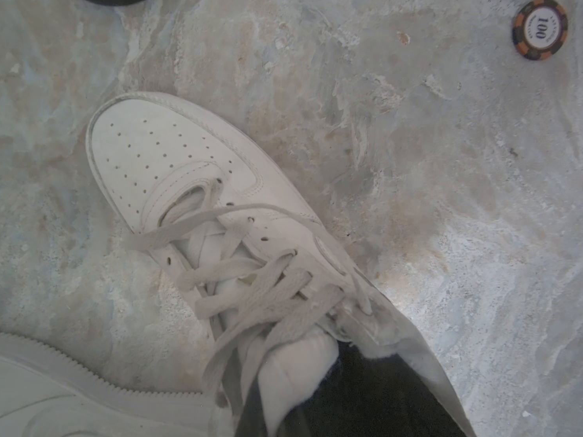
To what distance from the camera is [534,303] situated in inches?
8.84

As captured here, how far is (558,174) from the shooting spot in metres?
0.223

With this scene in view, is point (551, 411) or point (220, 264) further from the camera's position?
point (551, 411)

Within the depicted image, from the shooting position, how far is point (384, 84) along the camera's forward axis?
20.5cm

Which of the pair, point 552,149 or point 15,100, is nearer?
point 15,100

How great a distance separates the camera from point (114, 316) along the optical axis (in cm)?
18.5

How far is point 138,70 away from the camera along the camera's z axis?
18.3 cm

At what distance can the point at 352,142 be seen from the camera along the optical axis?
20.3 centimetres

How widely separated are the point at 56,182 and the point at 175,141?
0.348 feet

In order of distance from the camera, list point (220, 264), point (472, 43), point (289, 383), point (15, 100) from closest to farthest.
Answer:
point (289, 383)
point (220, 264)
point (15, 100)
point (472, 43)

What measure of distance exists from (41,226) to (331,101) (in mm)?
228

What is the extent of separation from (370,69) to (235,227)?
0.517 feet

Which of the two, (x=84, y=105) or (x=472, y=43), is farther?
(x=472, y=43)

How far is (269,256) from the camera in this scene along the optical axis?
0.107 meters

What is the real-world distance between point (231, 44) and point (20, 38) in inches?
5.67

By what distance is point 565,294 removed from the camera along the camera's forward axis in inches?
8.95

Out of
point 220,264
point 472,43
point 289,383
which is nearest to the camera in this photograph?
point 289,383

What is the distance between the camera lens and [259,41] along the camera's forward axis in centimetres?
19.3

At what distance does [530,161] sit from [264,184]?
21.3 centimetres

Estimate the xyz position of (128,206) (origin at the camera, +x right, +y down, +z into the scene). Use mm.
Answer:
(-95, -6, 147)

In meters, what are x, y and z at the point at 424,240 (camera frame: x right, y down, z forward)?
(0.101, 0.017, 0.212)

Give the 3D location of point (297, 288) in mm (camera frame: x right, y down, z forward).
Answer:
(2, 24, 94)

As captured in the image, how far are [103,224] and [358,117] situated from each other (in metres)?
0.201
